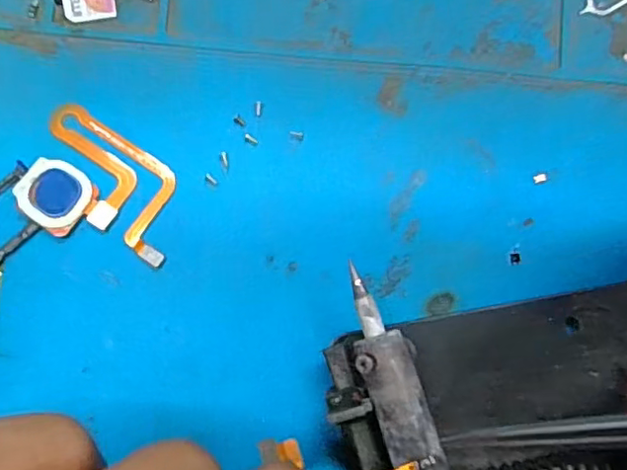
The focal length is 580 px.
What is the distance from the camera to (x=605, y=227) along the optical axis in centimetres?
14.6

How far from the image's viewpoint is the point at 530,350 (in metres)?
0.137

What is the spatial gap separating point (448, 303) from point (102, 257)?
0.085 m

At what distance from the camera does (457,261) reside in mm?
144

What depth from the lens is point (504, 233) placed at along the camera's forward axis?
0.145 metres

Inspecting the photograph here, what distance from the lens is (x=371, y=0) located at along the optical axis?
151mm

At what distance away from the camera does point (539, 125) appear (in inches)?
5.86

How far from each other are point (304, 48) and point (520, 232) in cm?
7.2

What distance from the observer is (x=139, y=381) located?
13.6cm

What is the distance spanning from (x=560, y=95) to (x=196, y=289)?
0.344 ft

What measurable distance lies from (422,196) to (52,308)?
0.094 m

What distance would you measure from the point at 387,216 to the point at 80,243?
75 mm

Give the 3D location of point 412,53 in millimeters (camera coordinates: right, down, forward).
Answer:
(25, -46, 149)

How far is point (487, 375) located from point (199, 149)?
8.9 centimetres

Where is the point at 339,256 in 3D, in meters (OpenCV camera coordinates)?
(0.006, 0.005, 0.143)

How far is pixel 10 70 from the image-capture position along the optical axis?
145 mm

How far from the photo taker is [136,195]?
14.2 centimetres

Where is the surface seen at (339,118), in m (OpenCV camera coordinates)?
(0.007, -0.029, 0.147)
